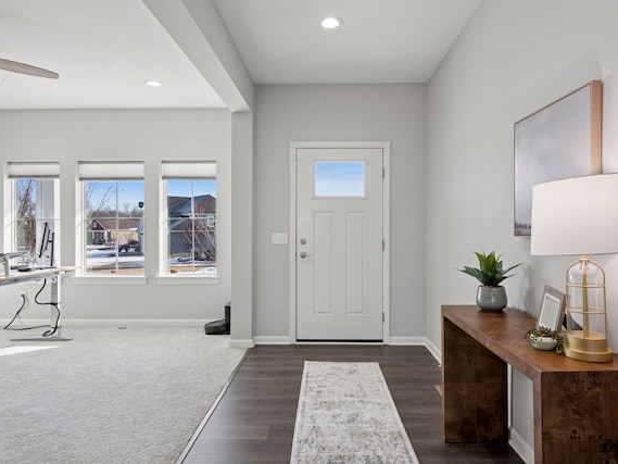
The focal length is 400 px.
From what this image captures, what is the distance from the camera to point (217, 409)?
2589 millimetres

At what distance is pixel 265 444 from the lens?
2149 mm

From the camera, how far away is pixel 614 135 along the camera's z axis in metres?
1.40

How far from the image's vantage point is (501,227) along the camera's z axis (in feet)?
7.65

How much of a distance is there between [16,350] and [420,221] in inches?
163

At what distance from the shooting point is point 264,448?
2118mm

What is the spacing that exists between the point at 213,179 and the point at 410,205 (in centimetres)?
240

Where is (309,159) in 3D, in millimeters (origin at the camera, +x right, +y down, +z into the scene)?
(3, -735, 4060)

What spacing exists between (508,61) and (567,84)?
653mm

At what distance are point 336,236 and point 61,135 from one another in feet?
11.8

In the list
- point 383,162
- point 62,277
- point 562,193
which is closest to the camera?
point 562,193

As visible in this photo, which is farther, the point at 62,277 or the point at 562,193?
the point at 62,277

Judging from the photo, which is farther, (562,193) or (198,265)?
(198,265)

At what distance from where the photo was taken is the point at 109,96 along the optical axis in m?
4.44

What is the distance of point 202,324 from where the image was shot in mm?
4880

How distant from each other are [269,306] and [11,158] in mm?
3723

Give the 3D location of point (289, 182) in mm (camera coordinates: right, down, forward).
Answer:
(-194, -504, 4060)

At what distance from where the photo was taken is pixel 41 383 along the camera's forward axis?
308 centimetres

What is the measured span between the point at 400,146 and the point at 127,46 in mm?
2576

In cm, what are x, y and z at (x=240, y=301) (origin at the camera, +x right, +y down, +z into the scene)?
(-67, 68, 396)

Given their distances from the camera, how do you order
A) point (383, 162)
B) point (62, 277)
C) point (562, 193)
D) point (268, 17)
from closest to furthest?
point (562, 193) → point (268, 17) → point (383, 162) → point (62, 277)

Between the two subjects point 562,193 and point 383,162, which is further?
point 383,162

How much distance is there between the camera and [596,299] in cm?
129
